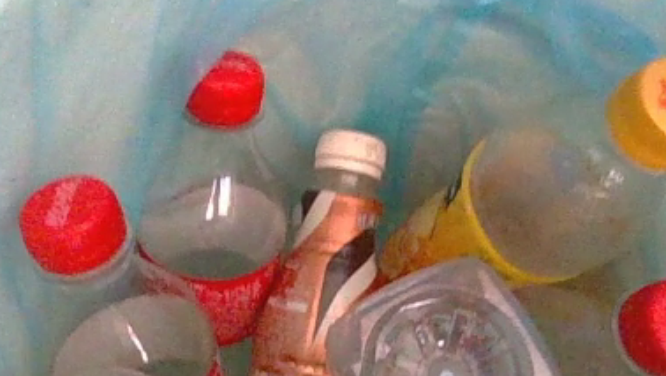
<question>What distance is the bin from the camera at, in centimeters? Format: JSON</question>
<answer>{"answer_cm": 25.6}</answer>
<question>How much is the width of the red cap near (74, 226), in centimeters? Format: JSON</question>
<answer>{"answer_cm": 2.9}</answer>
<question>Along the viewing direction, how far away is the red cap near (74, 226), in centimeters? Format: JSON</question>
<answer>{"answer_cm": 20.5}</answer>
